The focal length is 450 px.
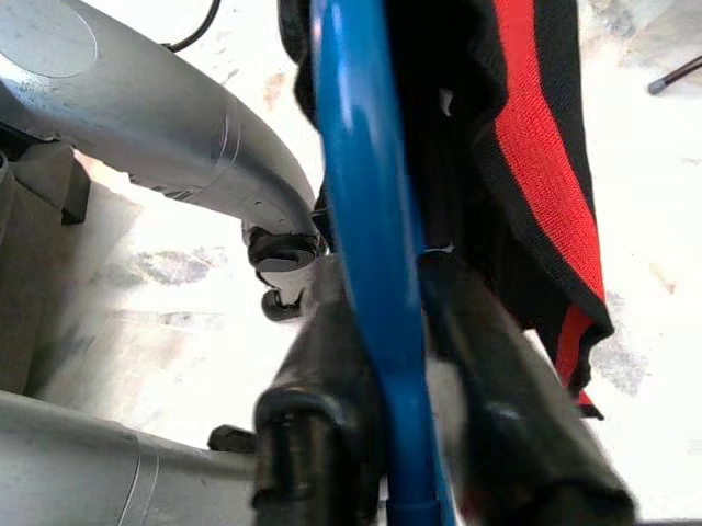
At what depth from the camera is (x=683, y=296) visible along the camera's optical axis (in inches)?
27.59

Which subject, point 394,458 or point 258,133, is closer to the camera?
point 394,458

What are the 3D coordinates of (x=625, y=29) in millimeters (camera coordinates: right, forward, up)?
(579, 928, 478)

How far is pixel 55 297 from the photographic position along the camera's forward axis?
2.864 ft

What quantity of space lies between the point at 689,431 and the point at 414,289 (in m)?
0.785

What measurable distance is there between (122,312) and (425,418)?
90.2 cm

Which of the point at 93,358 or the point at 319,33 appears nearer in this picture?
the point at 319,33

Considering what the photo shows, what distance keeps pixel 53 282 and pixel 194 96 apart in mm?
810

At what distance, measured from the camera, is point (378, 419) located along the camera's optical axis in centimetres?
6.2

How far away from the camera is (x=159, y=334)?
0.815 meters

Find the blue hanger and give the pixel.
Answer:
(369, 220)

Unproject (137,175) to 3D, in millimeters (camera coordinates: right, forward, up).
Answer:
(-141, 288, 52)

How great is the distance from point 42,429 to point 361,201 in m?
0.252

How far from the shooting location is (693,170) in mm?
790

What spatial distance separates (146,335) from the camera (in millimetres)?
819

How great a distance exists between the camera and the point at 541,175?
0.108 m

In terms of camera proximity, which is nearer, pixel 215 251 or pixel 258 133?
pixel 258 133

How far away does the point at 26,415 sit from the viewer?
0.225 meters
